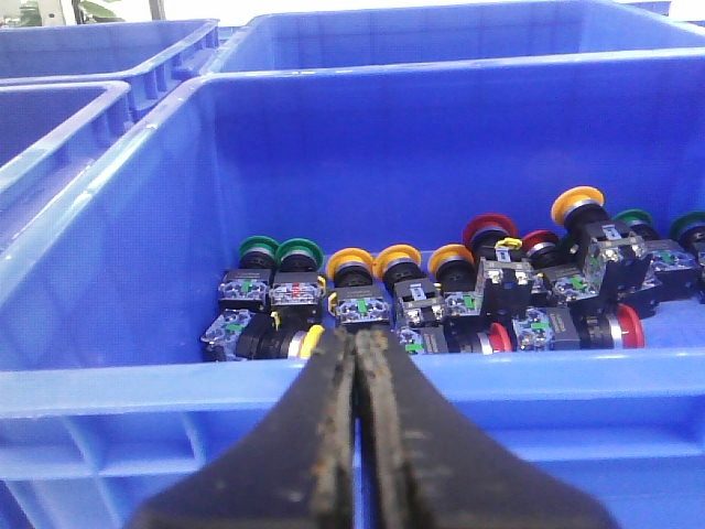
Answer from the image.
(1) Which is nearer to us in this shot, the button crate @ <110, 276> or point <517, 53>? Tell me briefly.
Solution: The button crate @ <110, 276>, I think.
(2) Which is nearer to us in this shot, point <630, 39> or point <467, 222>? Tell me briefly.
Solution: Point <467, 222>, I think.
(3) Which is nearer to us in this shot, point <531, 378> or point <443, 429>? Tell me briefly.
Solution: Point <443, 429>, I think.
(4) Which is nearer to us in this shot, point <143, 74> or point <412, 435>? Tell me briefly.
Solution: Point <412, 435>, I think.
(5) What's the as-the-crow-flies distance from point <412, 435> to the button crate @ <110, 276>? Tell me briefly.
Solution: Just about 20.3 centimeters.
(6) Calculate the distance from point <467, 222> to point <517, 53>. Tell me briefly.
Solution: Approximately 30.0 centimeters.
